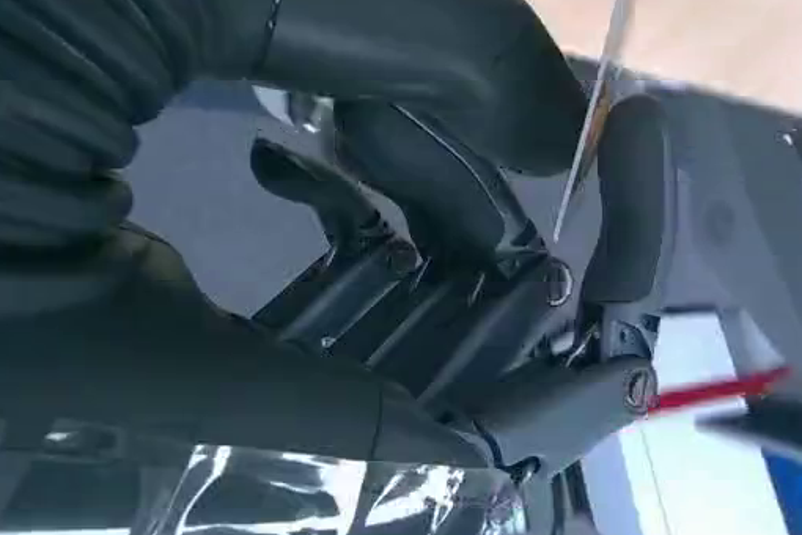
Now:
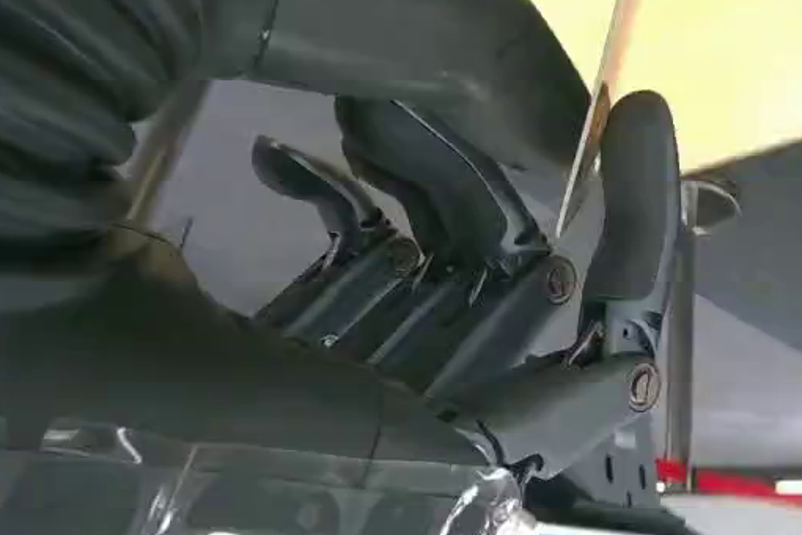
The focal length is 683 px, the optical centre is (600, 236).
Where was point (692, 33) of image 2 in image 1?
out of view
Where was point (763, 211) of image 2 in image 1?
out of view
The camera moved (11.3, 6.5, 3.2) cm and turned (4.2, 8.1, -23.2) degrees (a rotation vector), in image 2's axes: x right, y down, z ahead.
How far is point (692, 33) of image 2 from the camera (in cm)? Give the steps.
Match in image 1: out of view, so can't triangulate
Depth by eye ≈ 45.6 cm
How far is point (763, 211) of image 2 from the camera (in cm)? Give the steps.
Match in image 1: out of view, so can't triangulate
Depth by eye ≈ 220.6 cm
